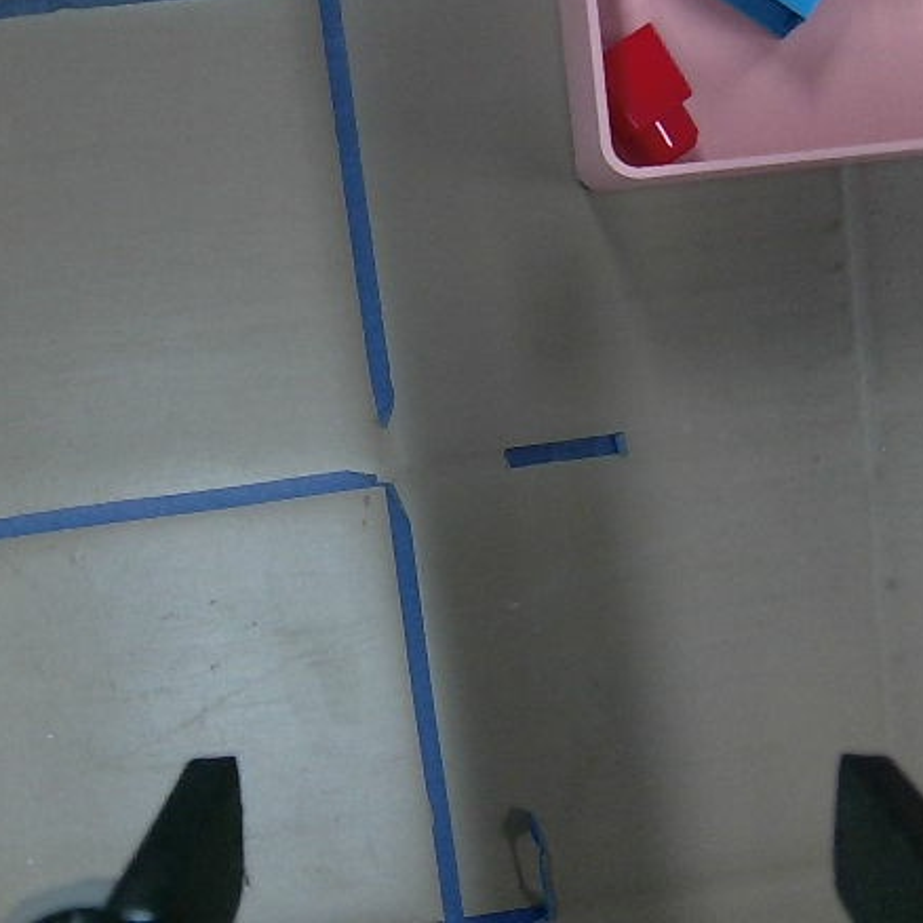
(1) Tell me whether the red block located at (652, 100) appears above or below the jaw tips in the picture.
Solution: Above
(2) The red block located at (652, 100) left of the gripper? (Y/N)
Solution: N
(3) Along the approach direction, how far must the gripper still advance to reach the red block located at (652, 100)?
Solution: About 30.6 centimeters
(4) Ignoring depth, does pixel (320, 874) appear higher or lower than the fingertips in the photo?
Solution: Lower
